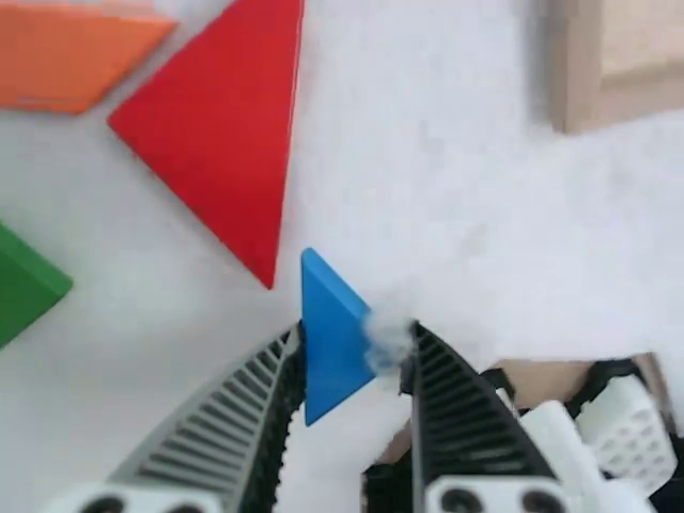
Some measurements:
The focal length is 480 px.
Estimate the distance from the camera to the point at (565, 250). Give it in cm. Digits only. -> 16.8
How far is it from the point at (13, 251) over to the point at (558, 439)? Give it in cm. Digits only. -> 19.5
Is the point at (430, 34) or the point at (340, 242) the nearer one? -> point at (430, 34)
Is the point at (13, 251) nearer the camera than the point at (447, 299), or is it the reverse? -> point at (13, 251)
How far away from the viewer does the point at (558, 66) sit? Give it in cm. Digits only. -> 13.3
